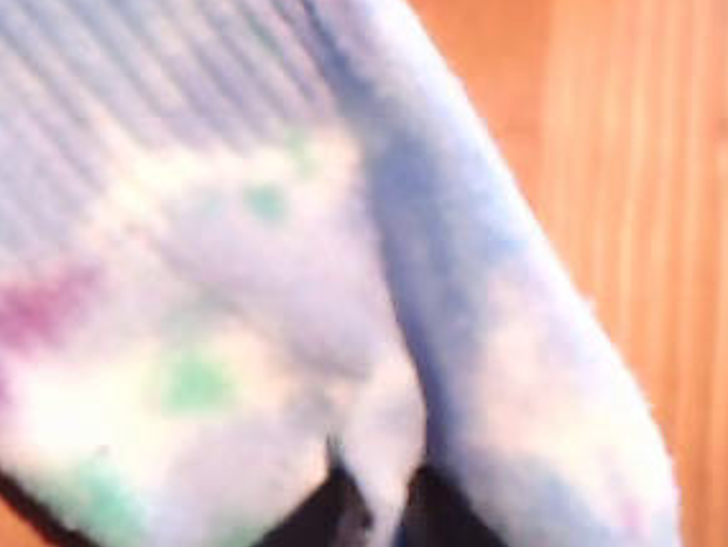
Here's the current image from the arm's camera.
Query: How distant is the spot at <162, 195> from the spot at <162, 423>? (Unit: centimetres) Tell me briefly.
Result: Around 2.4 centimeters.
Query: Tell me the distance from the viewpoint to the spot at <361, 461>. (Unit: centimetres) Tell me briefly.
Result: Looks like 12.2 centimeters.
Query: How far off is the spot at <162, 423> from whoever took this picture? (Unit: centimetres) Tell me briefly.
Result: 11.9 centimeters or so.
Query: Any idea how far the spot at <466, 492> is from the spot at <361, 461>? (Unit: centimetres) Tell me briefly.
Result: ~1.2 centimeters
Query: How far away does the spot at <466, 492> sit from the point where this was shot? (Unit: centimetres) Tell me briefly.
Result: 12.3 centimeters from the camera.
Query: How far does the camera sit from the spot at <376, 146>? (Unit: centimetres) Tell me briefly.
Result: Looks like 12.7 centimeters.
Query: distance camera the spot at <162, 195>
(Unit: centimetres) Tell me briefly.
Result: 12.2 centimeters from the camera.
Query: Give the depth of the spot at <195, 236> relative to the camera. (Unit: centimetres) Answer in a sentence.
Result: The camera is 12.2 centimeters from the spot at <195, 236>.
